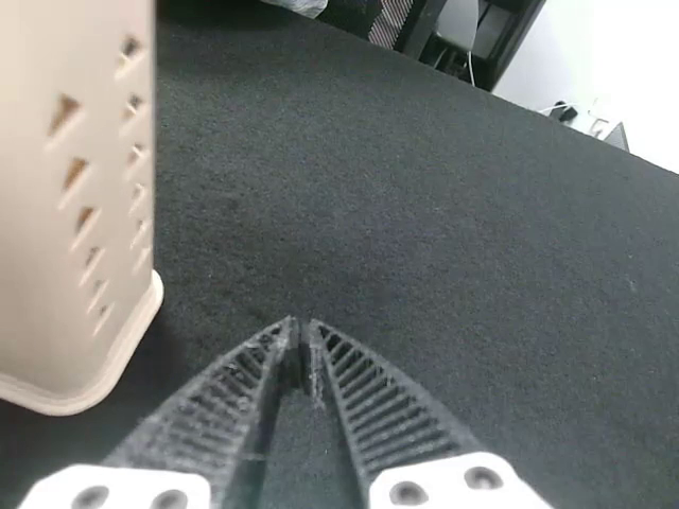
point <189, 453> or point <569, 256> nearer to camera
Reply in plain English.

Of point <189, 453> and point <569, 256>, nearest the camera position is point <189, 453>.

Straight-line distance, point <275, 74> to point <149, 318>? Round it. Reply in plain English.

Between point <275, 74> and point <149, 318>, the distance is 0.21 meters.

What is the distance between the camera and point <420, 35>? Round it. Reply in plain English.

The distance between the lens and point <420, 35> is 0.58 meters.

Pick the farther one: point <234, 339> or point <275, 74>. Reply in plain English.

Comparing how far point <234, 339> and point <275, 74> are from the camera, the farther is point <275, 74>.

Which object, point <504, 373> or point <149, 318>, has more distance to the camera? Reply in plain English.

Of point <504, 373> and point <149, 318>, the more remote from the camera is point <504, 373>.

